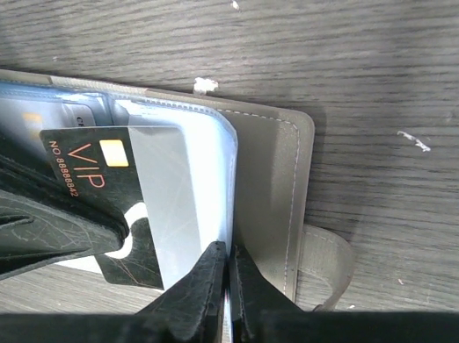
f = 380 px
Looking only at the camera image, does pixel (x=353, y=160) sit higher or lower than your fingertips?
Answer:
In the camera image, pixel (x=353, y=160) appears higher than the fingertips.
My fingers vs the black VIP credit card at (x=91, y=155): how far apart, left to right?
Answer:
Around 50 mm left.
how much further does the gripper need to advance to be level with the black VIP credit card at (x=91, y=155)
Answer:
Around 24 mm to go.
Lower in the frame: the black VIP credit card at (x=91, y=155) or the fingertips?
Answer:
The fingertips are lower in the frame.
